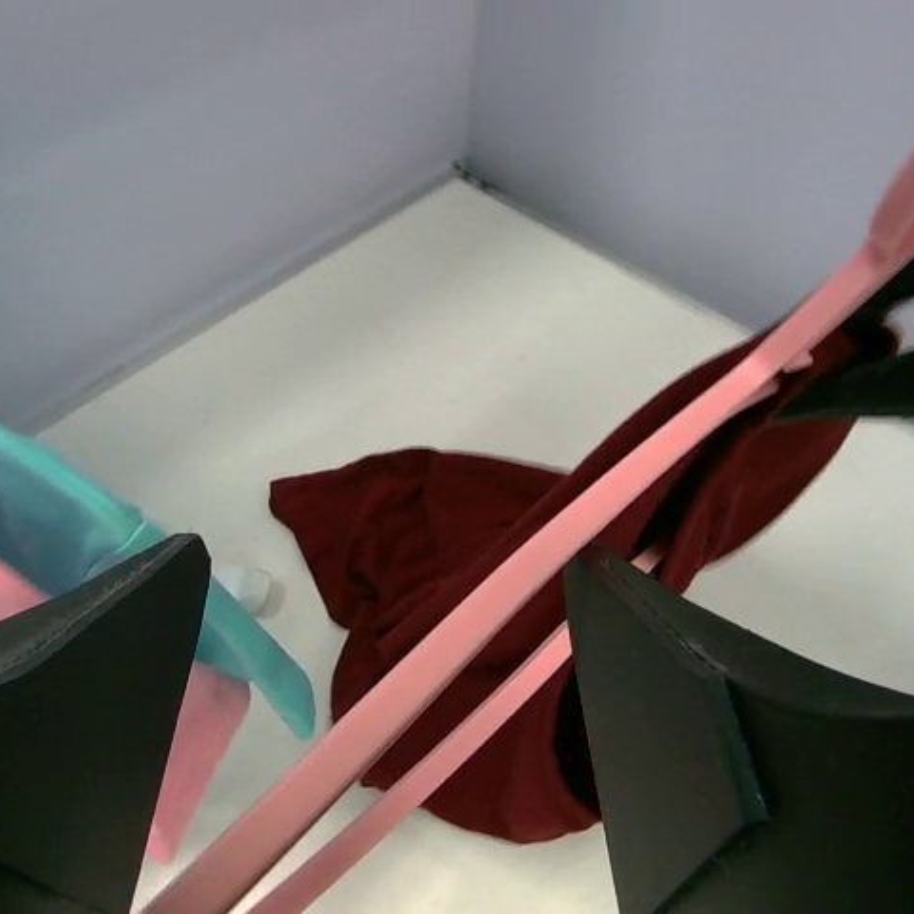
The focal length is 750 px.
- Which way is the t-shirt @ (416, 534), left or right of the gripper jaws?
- Right
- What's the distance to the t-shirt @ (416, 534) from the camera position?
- 54.9cm
